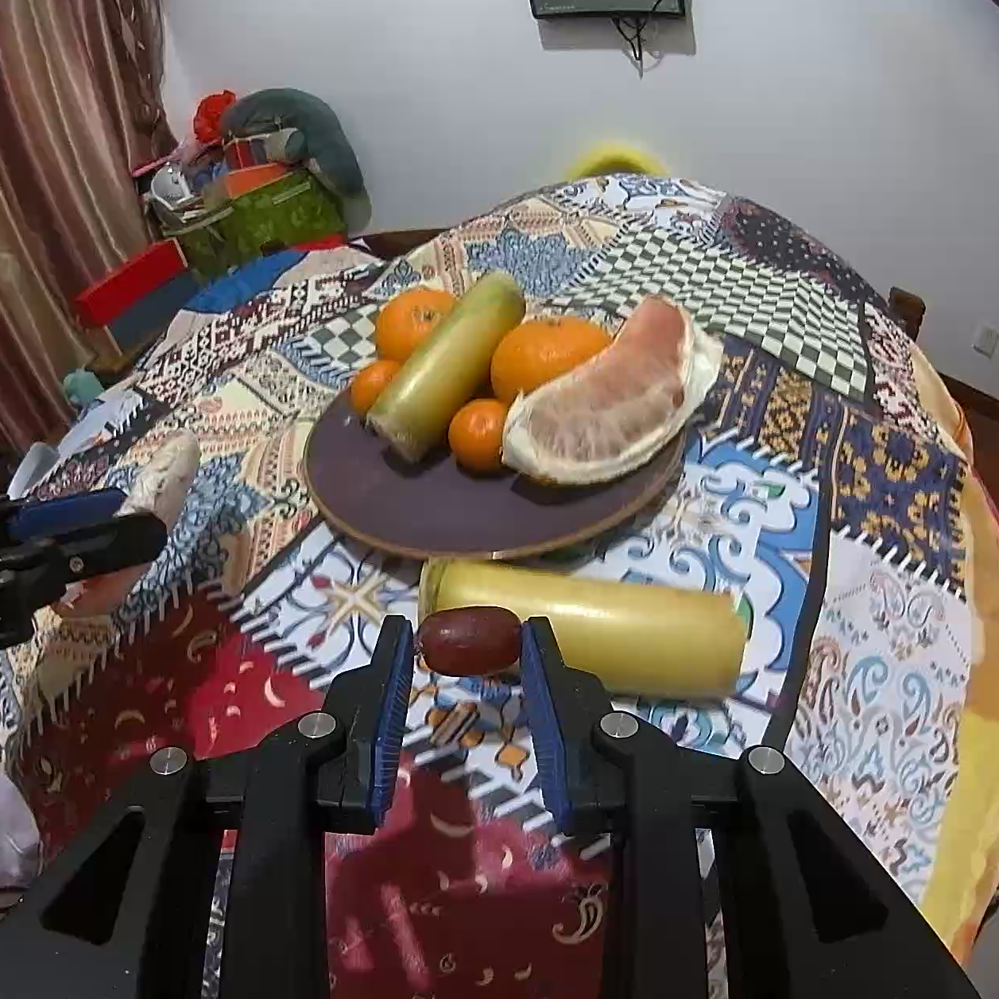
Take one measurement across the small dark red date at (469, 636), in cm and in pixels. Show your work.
Physical span ≈ 1.7 cm
Opposite edges: (469, 607), (469, 677)
Apparent span = 677 − 607 = 70 px
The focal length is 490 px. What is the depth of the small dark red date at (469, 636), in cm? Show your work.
Depth = focal length × physical span / apparent span = 490 × 1.7 / 70 = 11.9 cm
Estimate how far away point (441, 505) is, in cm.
22.6
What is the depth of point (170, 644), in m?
0.190
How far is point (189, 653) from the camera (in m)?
0.186
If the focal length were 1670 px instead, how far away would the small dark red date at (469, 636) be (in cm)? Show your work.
Depth = focal length × physical span / apparent span = 1670 × 1.7 / 70 = 40.6 cm
